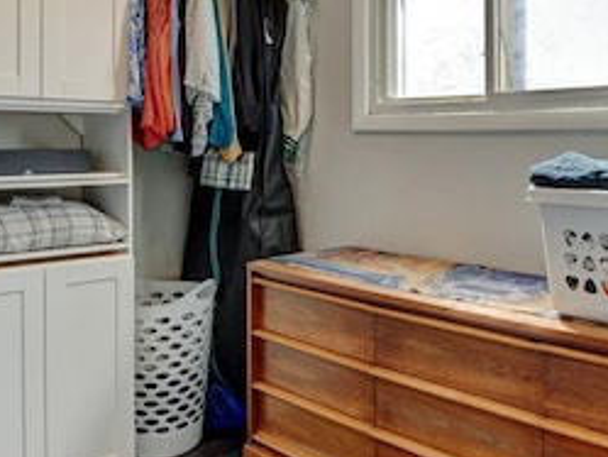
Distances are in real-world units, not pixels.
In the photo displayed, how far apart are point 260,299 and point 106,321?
0.56m

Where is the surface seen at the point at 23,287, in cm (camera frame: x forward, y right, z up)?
(244, -85, -17)

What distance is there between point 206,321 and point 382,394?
108 centimetres

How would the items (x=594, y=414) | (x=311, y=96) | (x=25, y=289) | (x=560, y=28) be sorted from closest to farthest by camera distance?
(x=594, y=414) → (x=560, y=28) → (x=25, y=289) → (x=311, y=96)

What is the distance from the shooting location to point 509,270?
86.2 inches

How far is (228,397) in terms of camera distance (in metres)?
3.09

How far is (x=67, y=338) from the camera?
2.55 m

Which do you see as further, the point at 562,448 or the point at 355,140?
the point at 355,140

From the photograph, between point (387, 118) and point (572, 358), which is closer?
point (572, 358)

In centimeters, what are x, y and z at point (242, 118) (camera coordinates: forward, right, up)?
(276, -22, 42)

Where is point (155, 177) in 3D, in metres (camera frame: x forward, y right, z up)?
(3.18, -0.61, 0.23)

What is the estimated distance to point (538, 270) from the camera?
2119 mm

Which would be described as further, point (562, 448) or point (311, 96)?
point (311, 96)

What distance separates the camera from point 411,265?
2.34 meters

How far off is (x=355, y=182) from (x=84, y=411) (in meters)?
1.20

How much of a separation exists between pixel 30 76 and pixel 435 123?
4.26 feet

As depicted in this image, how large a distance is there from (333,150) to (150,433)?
4.06 feet

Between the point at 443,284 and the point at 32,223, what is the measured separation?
1346 mm

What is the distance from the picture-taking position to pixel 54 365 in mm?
2536

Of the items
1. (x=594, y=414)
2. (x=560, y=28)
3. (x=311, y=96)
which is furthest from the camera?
(x=311, y=96)

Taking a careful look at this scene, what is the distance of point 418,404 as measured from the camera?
6.28ft

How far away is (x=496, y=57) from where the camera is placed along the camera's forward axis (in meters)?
2.22

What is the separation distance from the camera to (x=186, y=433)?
9.62ft
